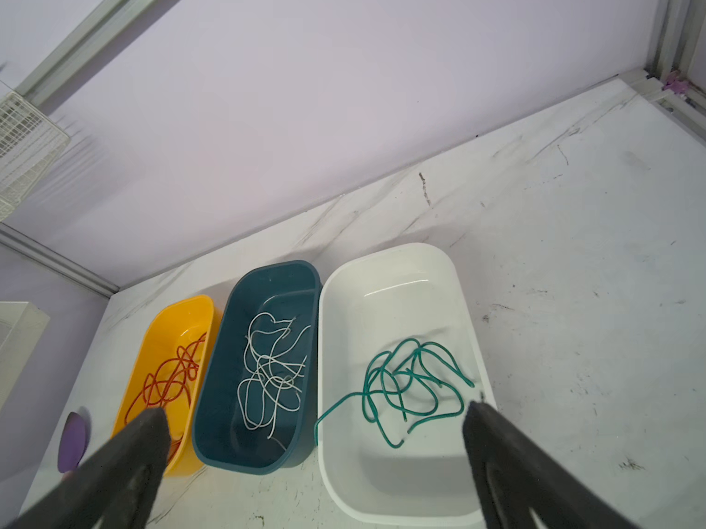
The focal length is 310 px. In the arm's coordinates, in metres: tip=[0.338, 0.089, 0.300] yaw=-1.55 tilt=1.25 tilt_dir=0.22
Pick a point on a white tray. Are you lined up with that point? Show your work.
White tray: at (398, 257)
Spot straight below the gripper: (473, 495)
Gap right in the picture ≈ -0.005 m
Gap up in the picture ≈ 0.218 m
Picture right, in the arm's axes = (cos(yaw), sin(yaw)) = (cos(-1.55), sin(-1.55)) = (0.021, -1.000)
Picture up, in the arm's axes = (-sin(yaw), cos(yaw)) = (1.000, 0.021)
Move = gap right × picture right + gap up × picture up = -0.005 × (0.021, -1.000) + 0.218 × (1.000, 0.021) = (0.218, 0.010) m
Goal = tip + move = (0.338, 0.089) + (0.218, 0.010) = (0.556, 0.099) m
Distance to move = √(0.218² + 0.010²) = 0.218 m
Lined up (within 0.02 m)? 0.218 ≥ 0.02, so no
